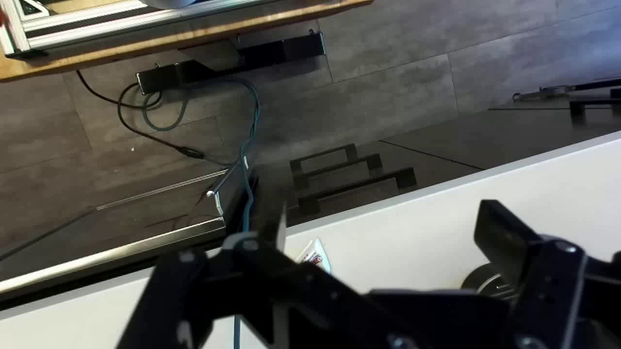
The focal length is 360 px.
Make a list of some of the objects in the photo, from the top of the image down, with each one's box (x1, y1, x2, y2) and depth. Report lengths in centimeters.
- aluminum profile frame: [0, 0, 277, 57], 52.9 cm
- black metal bracket: [136, 32, 326, 94], 124.8 cm
- black metal bracket: [570, 89, 621, 124], 87.5 cm
- black metal bracket: [290, 143, 358, 176], 109.6 cm
- black metal bracket: [294, 154, 383, 190], 87.6 cm
- black metal bracket: [298, 168, 417, 214], 64.8 cm

